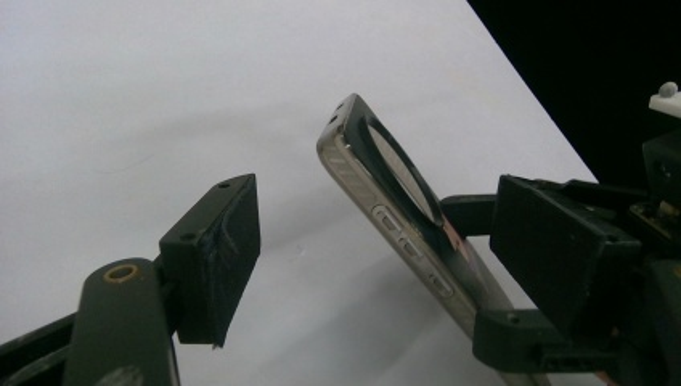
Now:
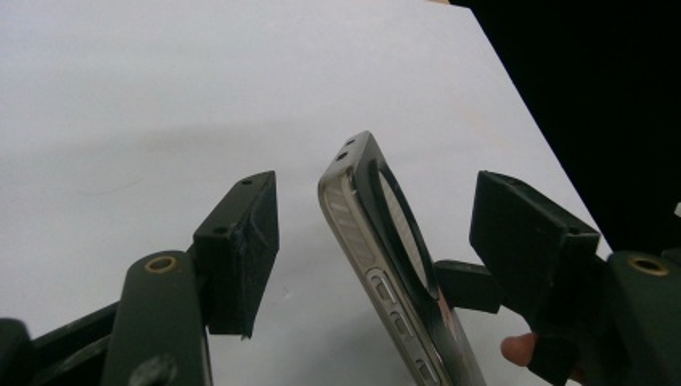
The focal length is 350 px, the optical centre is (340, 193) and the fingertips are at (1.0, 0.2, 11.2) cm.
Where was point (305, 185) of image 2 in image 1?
[308, 150]
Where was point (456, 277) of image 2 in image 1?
[463, 209]
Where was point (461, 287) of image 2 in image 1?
[469, 216]
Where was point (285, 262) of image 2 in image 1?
[295, 224]
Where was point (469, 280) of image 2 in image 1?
[475, 209]
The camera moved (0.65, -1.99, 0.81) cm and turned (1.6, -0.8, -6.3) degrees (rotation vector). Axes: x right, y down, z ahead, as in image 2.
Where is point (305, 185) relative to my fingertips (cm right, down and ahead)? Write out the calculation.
In image 1: (308, 150)
Lens distortion: small
With the camera's turn undone = (308, 150) rotated by (-1.6, 0.8, 6.3) degrees = (317, 157)
Parallax in y = 157 - 185 = -28 px
Pixels from centre = 157 - 193 = -36 px
Depth = (focal length · move down - pixels from centre · move ahead) / parallax = (350 · (-1.99) - (-36) · 0.81) / (-28) = (-696.5 - (-29.16)) / (-28) = -667.34 / (-28) = 23.8 cm
Right of the camera = (x - centre x) · depth / focal length = (305 - 340) · 23.8 / 350 = -2.4 cm
Down from the camera = (y - centre y) · depth / focal length = (185 - 193) · 23.8 / 350 = -0.5 cm
Offset = (right, down, depth) - fingertips = (-2.4, -0.5, 23.8) - (1.0, 0.2, 11.2) = (-3.4, -0.7, 12.6) cm
Between the fingers? no
